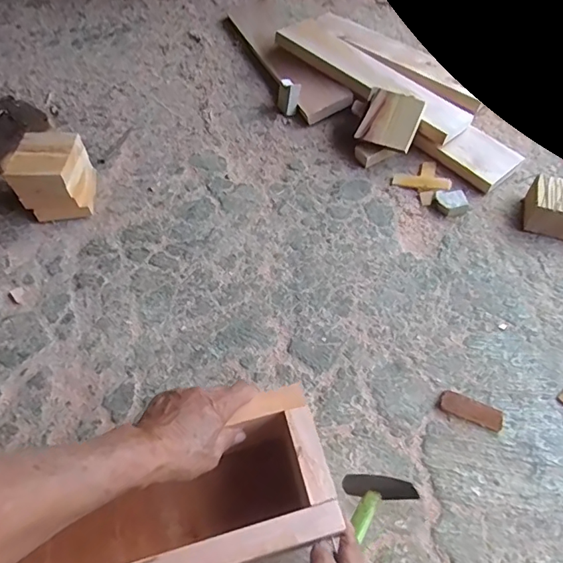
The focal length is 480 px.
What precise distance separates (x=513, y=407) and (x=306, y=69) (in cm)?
82.3

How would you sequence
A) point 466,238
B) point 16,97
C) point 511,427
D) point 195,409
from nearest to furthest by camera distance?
point 195,409, point 511,427, point 466,238, point 16,97

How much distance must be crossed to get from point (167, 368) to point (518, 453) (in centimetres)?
52.0

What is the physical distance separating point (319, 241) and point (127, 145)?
1.555ft

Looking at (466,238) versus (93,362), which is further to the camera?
(466,238)

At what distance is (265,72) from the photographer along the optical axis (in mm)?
1148

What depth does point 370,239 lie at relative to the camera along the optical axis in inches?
34.58

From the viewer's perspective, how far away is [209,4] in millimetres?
1325

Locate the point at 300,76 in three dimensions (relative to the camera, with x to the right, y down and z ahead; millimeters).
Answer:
(43, -468, 1086)

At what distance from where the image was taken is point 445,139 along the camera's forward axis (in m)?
0.95

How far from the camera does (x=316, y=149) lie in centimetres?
102.2

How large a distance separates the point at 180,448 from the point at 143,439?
0.04m

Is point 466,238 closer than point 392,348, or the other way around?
point 392,348

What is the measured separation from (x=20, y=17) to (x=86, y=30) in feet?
0.65

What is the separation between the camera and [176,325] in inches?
30.31

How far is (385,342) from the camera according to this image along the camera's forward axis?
2.493 feet

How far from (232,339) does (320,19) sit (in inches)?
36.55

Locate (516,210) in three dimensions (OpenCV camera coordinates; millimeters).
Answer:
(458, -138, 927)

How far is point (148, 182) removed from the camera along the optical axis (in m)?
0.95

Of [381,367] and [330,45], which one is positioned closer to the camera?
[381,367]

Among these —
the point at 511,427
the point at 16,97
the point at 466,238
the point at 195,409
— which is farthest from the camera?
the point at 16,97

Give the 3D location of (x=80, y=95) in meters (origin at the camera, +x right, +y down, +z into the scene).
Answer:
(-0.465, -0.430, 1.100)

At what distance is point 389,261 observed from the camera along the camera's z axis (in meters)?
0.85
